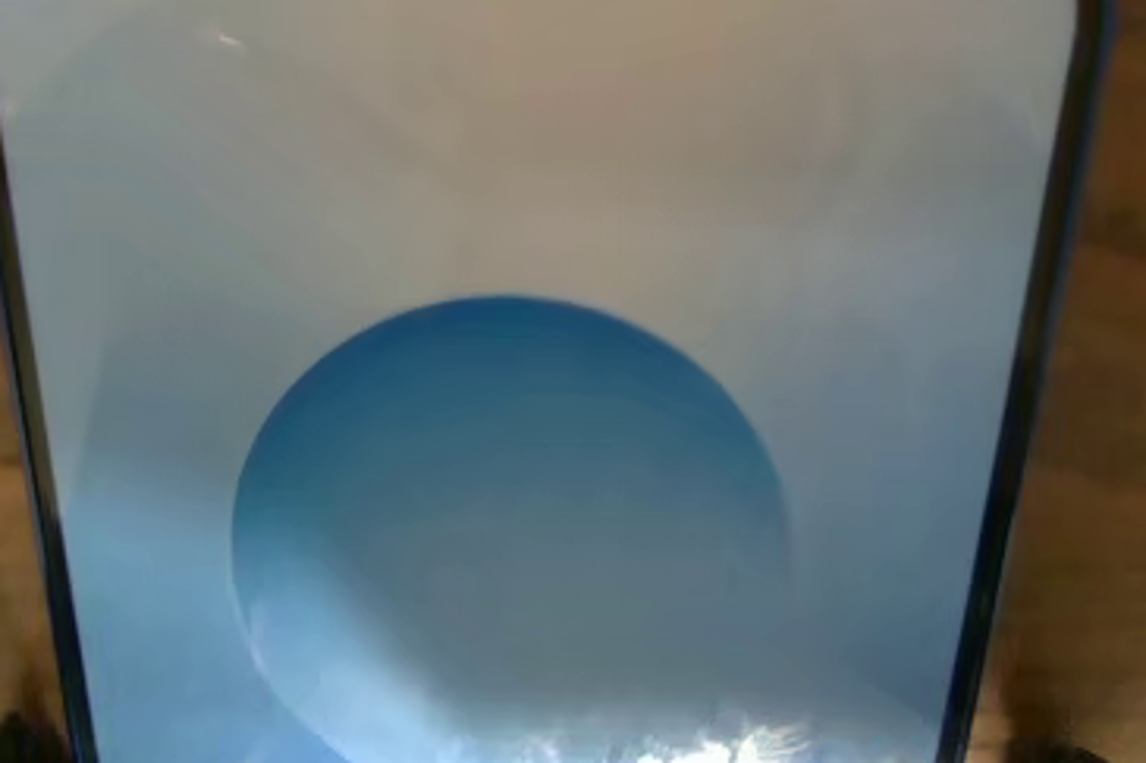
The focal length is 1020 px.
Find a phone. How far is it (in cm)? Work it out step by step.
Pixel: (532, 189)
Edges: (29, 445), (1025, 445)
Size in the image = 1025 - 29 = 996 px
Physical size ≈ 7.4 cm
Distance = focal length * physical size / size in the image = 1020 * 7.4 / 996 = 7.6 cm
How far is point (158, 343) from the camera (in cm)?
7.4
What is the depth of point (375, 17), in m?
0.066
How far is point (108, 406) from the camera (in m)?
0.076
